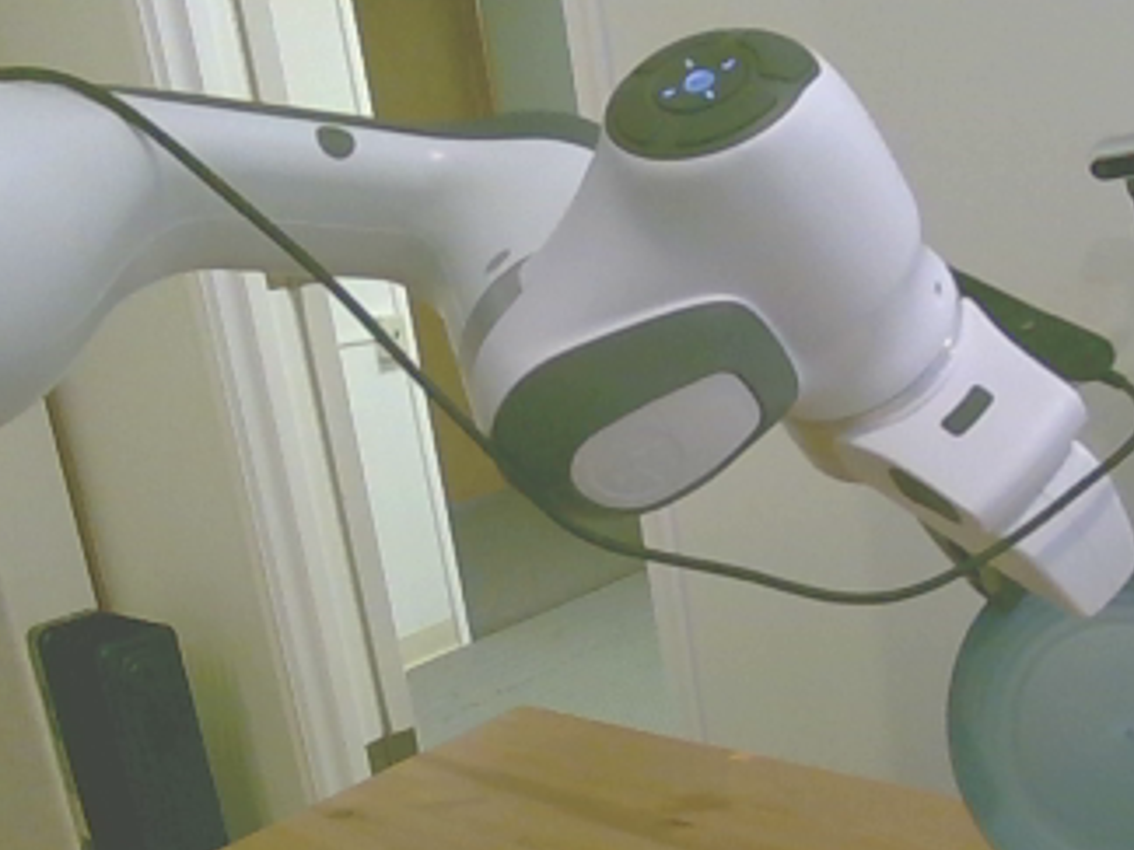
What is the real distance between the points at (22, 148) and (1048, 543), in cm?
36.1
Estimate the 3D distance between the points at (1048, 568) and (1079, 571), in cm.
1.7
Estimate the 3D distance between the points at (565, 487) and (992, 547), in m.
0.193
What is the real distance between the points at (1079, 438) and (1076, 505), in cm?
2.5
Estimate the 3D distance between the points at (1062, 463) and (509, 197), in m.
0.229
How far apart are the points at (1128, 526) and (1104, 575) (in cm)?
2.1
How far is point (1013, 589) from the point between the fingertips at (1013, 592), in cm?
2.3
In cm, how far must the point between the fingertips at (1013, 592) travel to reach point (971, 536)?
12.4
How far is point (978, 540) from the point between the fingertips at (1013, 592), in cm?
12.7
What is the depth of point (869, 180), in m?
0.444
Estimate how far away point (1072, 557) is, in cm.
52.1
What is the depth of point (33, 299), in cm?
38.2
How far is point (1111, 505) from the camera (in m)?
0.521
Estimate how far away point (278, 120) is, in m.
0.484
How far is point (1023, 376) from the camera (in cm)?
50.5
